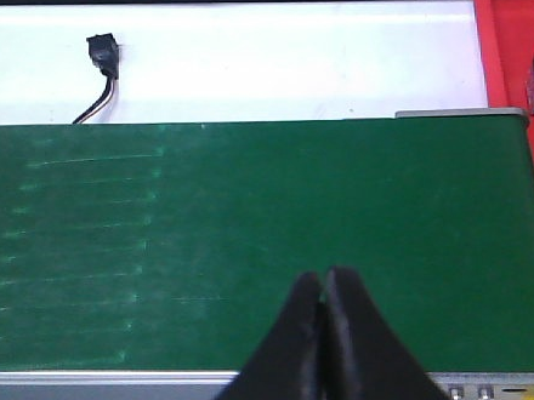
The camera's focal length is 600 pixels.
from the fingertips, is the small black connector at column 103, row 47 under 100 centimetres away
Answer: Yep.
